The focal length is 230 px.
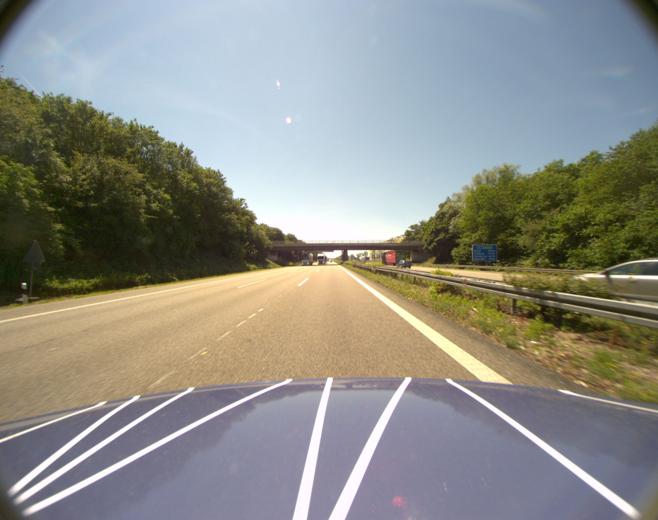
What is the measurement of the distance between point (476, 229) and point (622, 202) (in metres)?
22.4

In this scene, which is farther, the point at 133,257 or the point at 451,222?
the point at 451,222

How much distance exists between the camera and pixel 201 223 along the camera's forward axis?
94.8 feet

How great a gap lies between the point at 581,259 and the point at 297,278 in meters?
29.1

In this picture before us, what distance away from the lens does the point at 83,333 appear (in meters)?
5.89

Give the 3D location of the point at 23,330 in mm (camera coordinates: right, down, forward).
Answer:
(-8338, 1836, 6282)

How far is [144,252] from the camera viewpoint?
20792 mm

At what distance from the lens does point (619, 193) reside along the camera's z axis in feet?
78.1

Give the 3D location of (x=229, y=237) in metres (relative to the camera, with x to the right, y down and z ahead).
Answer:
(-19.28, -4.90, 44.40)

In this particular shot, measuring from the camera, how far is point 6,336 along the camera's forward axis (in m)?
5.76

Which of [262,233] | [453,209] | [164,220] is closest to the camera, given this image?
[164,220]

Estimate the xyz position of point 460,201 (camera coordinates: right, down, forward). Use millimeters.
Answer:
(34476, -16215, 61367)

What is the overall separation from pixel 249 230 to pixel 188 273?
30.0 m

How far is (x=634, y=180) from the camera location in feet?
75.1

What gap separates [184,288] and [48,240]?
7.40 meters

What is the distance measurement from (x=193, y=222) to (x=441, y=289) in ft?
93.9

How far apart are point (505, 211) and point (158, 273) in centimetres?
5223

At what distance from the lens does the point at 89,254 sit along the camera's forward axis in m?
16.5

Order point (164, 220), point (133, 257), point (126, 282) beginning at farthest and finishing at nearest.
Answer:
point (164, 220)
point (133, 257)
point (126, 282)

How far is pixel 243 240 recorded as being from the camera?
49.3 metres

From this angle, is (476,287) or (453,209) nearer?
(476,287)

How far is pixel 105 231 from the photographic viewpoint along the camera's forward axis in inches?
706

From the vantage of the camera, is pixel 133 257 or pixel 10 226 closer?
pixel 10 226
